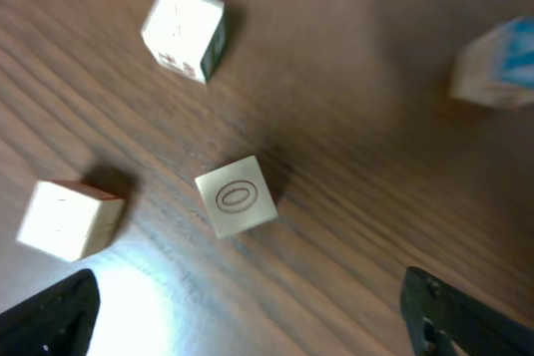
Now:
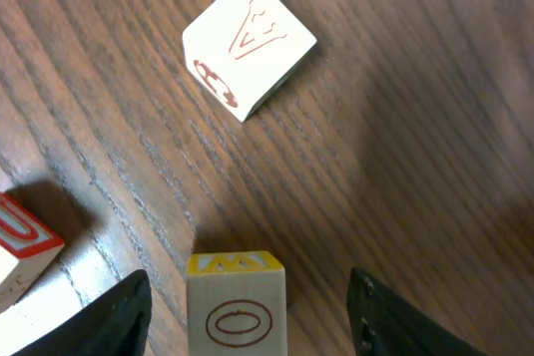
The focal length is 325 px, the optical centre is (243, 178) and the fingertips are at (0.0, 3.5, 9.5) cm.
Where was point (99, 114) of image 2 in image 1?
[115, 112]
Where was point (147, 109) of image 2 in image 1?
[142, 97]
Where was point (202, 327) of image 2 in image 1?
[214, 205]
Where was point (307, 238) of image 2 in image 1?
[278, 142]
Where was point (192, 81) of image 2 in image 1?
[163, 70]
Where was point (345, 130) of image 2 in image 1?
[279, 62]
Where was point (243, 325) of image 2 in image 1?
[239, 197]
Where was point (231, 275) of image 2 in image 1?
[221, 169]
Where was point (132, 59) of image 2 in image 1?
[122, 70]
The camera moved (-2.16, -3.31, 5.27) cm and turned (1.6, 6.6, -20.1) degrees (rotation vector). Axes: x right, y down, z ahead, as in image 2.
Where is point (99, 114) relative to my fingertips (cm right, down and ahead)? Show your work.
Match in image 1: (115, 112)
Lens distortion: small
Corrected for the turn = (115, 112) rotated by (-1.6, -6.6, 20.1) degrees = (102, 70)
Disparity in y = 70 − 114 = -44 px
Pixels from centre = 70 − 178 = -108 px
Depth = (focal length × move down − pixels from centre × move ahead) ÷ disparity = (325 × (-3.31) − (-108) × 5.27) ÷ (-44) = (-1075.75 − (-569.16)) ÷ (-44) = -506.59 ÷ (-44) = 11.5 cm
Right of the camera = (x − centre x) × depth ÷ focal length = (99 − 243) × 11.5 ÷ 325 = -5.1 cm
Down from the camera = (y − centre y) × depth ÷ focal length = (114 − 178) × 11.5 ÷ 325 = -2.3 cm
Offset = (right, down, depth) − fingertips = (-5.1, -2.3, 11.5) − (0.0, 3.5, 9.5) = (-5.1, -5.8, 2.0) cm
Between the fingers? no
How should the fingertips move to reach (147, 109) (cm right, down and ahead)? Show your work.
Match in image 1: (142, 97)
Lens distortion: small
Corrected for the turn = (142, 97) rotated by (-1.6, -6.6, 20.1) degrees = (135, 66)
Disparity in y = 66 − 109 = -43 px
Pixels from centre = 66 − 178 = -112 px
Depth = (focal length × move down − pixels from centre × move ahead) ÷ disparity = (325 × (-3.31) − (-112) × 5.27) ÷ (-43) = (-1075.75 − (-590.24)) ÷ (-43) = -485.51 ÷ (-43) = 11.3 cm
Right of the camera = (x − centre x) × depth ÷ focal length = (147 − 243) × 11.3 ÷ 325 = -3.3 cm
Down from the camera = (y − centre y) × depth ÷ focal length = (109 − 178) × 11.3 ÷ 325 = -2.4 cm
Offset = (right, down, depth) − fingertips = (-3.3, -2.4, 11.3) − (0.0, 3.5, 9.5) = (-3.3, -5.9, 1.8) cm
Between the fingers? no
